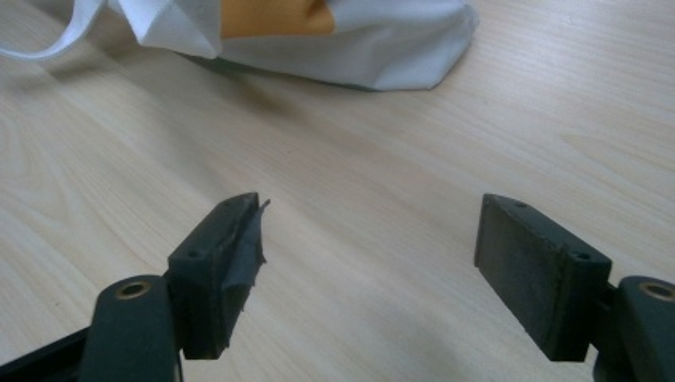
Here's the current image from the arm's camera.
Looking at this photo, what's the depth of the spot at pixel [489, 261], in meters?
~0.094 m.

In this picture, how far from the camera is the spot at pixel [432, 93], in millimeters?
~211 mm.

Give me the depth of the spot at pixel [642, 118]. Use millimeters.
~187 mm.

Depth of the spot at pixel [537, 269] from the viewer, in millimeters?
~75 mm.

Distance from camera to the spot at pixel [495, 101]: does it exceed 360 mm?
No.

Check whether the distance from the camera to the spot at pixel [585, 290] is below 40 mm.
No.

